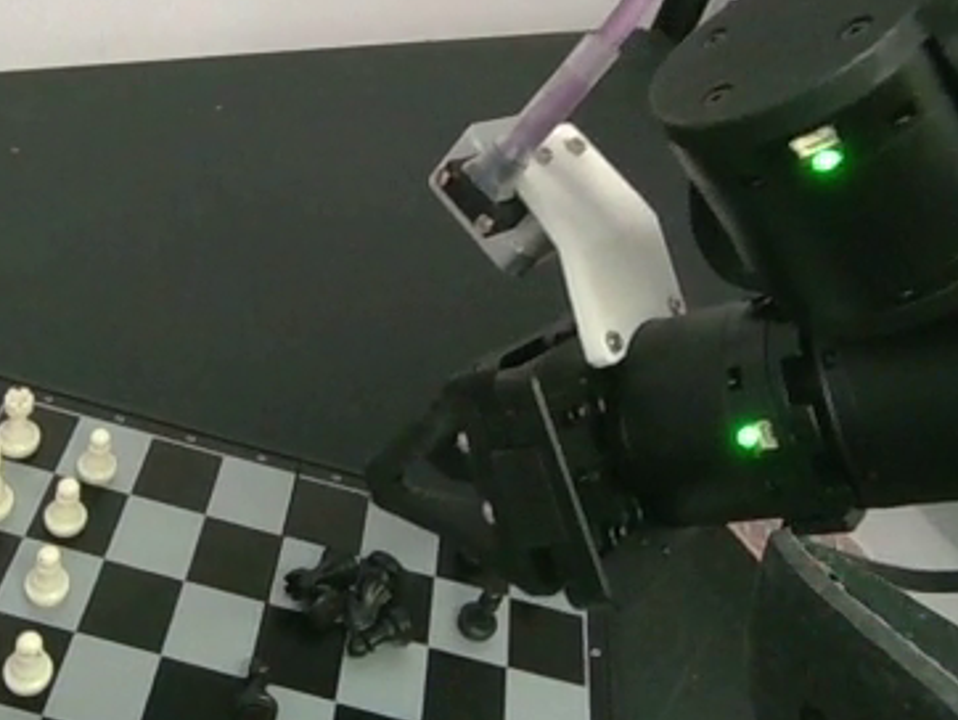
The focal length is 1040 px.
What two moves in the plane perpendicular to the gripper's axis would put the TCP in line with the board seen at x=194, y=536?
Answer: left: 6.4 cm; down: 21.0 cm
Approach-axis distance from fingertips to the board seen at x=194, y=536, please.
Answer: 24.5 cm
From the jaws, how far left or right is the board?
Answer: left: 6.4 cm
